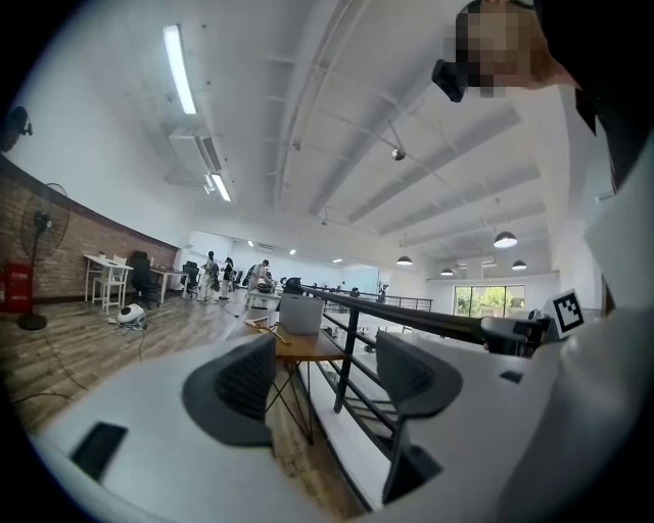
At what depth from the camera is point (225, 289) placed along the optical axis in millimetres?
4682

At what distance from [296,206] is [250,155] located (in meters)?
2.399

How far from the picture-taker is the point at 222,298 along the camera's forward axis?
4.679 m

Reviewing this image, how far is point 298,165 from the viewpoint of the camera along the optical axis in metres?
3.126

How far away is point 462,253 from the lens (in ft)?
16.902

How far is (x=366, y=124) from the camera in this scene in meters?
2.022

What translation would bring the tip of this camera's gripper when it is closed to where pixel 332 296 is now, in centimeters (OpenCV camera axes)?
(3.4, 28.8, 127.0)

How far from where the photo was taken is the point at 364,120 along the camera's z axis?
195.4cm

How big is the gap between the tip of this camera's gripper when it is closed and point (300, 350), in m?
0.723

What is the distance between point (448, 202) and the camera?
141.45 inches

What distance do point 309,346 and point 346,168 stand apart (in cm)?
343.8

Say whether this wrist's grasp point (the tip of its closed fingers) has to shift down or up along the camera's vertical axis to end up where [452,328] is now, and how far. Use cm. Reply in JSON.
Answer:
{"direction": "down", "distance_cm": 18.4}

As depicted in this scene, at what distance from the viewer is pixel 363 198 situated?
433.8 centimetres

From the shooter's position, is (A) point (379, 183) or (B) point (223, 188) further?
(A) point (379, 183)

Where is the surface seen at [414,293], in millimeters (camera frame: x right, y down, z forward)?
(3607, 1432, 5863)

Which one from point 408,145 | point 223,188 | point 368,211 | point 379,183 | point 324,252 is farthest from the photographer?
point 324,252

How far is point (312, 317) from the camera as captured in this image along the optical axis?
979 mm

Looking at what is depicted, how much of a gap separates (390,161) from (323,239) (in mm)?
3254

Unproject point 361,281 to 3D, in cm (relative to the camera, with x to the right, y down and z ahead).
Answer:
(134.9, 89.2, 612.3)

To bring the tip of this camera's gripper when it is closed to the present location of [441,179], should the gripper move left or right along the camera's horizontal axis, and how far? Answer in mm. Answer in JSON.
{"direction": "right", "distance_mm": 1941}

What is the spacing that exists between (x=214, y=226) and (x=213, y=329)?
3.449 m

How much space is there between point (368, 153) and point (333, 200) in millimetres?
2005

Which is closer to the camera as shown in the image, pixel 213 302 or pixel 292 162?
pixel 292 162

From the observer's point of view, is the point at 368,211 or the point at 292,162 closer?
the point at 292,162

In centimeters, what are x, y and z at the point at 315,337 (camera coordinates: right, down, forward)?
(-8.3, 50.9, 93.5)

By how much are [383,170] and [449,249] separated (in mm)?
4737

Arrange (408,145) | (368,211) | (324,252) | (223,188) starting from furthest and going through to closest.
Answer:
(324,252) → (368,211) → (223,188) → (408,145)
